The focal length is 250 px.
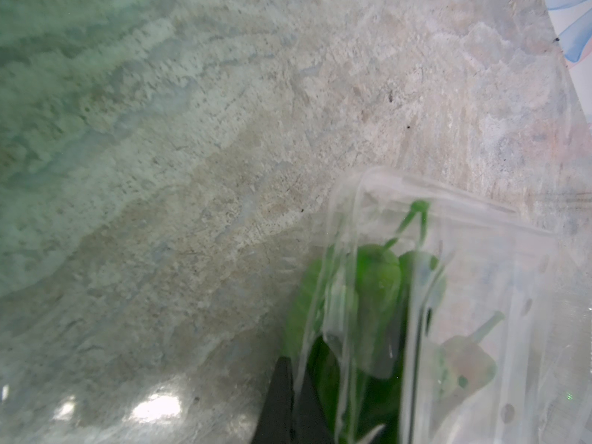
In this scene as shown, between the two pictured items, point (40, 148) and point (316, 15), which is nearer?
point (40, 148)

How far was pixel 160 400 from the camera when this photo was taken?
0.097 metres

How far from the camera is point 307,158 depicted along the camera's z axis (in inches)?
5.02

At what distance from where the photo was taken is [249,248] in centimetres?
11.4

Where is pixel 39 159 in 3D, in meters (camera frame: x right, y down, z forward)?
(-0.080, -0.018, 0.077)

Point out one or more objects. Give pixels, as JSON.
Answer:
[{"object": "clear clamshell container", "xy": [480, 269]}]

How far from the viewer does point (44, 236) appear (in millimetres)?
78

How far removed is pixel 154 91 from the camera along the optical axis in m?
0.092

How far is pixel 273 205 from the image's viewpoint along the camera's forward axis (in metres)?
0.119

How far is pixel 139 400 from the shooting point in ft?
0.308

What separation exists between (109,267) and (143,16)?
0.279 ft

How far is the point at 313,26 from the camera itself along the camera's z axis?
125 millimetres

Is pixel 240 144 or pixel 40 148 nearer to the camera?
pixel 40 148

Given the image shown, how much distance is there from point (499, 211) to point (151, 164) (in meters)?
0.295

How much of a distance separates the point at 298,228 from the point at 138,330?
7.8 cm

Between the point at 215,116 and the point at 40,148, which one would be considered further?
the point at 215,116

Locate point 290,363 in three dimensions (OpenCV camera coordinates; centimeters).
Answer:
(-0.2, 4.7, 8.8)

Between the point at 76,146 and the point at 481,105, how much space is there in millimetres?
274
